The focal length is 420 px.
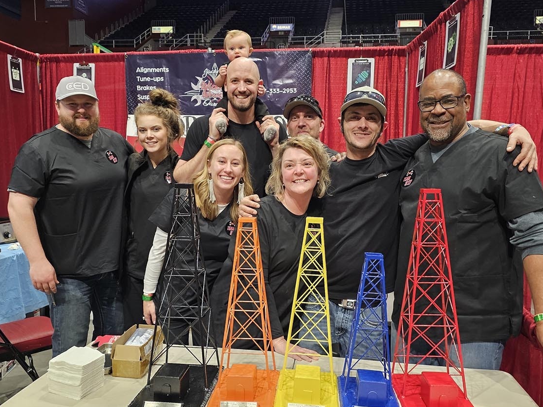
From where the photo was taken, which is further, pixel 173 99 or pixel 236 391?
pixel 173 99

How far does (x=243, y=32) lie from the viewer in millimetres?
2810

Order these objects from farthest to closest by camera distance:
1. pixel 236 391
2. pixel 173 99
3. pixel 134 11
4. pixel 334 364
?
pixel 134 11 > pixel 173 99 > pixel 334 364 > pixel 236 391

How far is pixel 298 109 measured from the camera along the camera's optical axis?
219 centimetres

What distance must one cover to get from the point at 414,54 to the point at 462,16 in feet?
5.35

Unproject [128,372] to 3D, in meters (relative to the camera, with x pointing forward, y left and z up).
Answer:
(1.39, 0.48, -0.57)

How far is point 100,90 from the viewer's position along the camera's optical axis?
16.5 feet

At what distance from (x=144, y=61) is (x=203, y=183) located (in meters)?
3.53

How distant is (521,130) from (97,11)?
41.4 ft

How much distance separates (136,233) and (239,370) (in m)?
1.15

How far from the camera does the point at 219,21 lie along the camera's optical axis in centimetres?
1540

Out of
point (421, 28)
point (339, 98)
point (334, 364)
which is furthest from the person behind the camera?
point (421, 28)

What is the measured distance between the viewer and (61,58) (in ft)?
16.3

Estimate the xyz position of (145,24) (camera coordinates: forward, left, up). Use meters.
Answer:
(14.23, 4.25, 6.06)

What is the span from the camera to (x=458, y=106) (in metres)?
1.65

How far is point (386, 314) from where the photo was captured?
3.91ft

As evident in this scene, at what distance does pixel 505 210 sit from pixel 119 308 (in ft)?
6.20

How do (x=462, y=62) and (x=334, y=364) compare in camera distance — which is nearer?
(x=334, y=364)

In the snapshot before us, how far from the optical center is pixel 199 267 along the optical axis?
1.88 meters

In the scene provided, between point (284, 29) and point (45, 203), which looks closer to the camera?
point (45, 203)

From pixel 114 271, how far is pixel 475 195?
1.72m

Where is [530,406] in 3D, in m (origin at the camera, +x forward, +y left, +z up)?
(1.24, -0.75, -0.59)

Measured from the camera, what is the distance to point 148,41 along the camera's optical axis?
12498 mm
